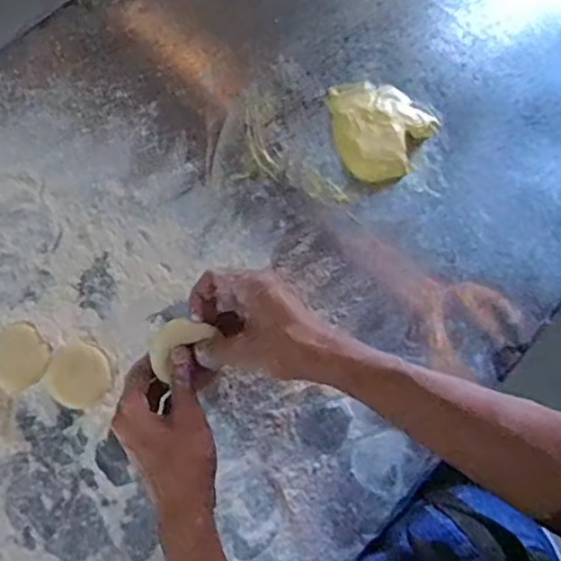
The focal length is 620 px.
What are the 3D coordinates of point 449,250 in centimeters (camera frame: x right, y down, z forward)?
(17.0, -3.4, 65.7)

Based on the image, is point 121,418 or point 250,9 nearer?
point 121,418

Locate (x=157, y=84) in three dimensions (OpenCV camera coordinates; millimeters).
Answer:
(-139, -222, 667)

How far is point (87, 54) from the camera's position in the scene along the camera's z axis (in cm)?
67.0

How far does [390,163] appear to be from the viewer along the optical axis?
669 mm

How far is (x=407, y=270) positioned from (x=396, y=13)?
0.330m

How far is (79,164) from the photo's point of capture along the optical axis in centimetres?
63.5

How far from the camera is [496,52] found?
0.750m

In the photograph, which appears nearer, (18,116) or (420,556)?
(420,556)

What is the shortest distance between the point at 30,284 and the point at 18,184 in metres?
0.109

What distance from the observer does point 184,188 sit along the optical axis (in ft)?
2.106

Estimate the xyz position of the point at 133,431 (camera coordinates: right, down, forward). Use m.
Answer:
(-0.110, 0.110, 0.458)

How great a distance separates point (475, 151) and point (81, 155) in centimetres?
43.4

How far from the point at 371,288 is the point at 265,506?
22.7 centimetres

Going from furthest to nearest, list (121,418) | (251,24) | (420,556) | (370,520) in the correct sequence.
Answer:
1. (251,24)
2. (370,520)
3. (420,556)
4. (121,418)

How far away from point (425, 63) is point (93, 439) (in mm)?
552

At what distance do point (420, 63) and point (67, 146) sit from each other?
1.377ft

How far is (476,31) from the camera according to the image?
76.0 centimetres

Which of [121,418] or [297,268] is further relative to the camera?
[297,268]

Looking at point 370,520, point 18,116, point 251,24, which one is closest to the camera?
point 370,520

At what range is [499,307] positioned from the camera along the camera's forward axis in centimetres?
65.4

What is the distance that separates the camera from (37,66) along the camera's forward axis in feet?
2.159

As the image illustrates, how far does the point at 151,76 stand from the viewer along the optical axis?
0.669 meters
